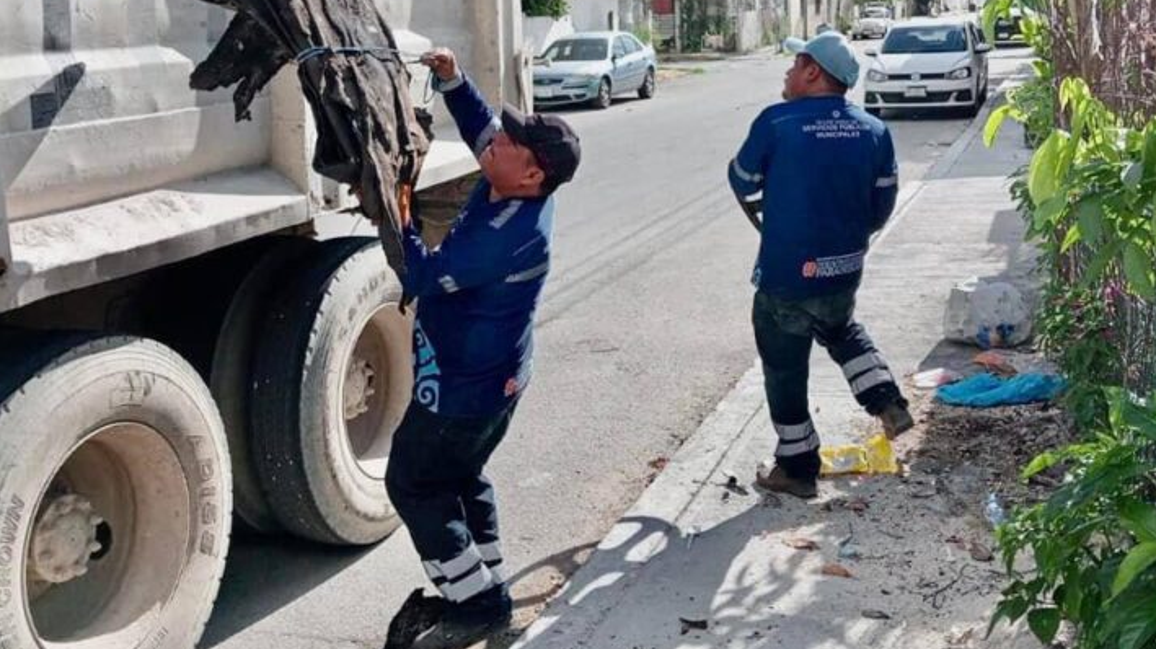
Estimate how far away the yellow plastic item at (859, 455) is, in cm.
525.0
